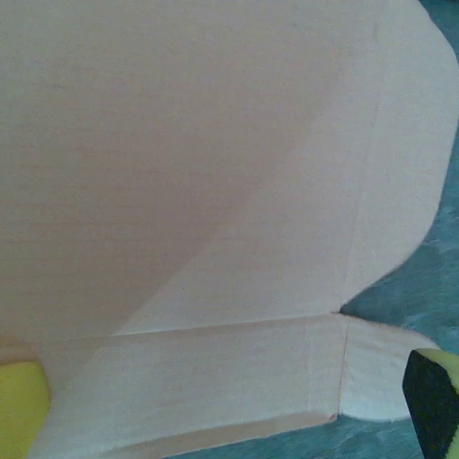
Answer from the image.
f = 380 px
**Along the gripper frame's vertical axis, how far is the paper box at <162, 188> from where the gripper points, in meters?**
0.039 meters up.

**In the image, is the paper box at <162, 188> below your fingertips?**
No.

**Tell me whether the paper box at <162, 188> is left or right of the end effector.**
Left.

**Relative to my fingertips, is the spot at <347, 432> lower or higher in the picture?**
Lower.

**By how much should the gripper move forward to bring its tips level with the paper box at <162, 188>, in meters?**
0.023 meters.

